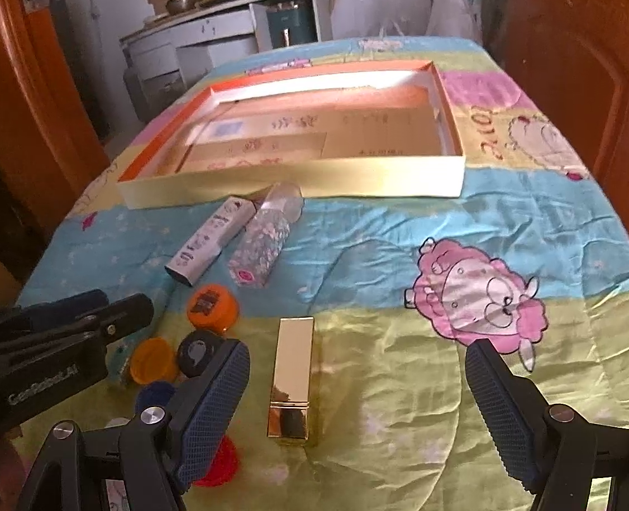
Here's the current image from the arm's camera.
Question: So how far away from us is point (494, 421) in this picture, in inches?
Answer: 3.1 in.

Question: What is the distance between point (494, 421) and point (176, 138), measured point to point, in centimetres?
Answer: 40.0 cm.

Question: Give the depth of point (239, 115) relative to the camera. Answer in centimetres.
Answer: 37.4 cm.

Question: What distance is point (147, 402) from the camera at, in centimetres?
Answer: 15.5 cm.

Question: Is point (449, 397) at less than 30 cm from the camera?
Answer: Yes.

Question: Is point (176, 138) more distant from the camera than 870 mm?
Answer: No.

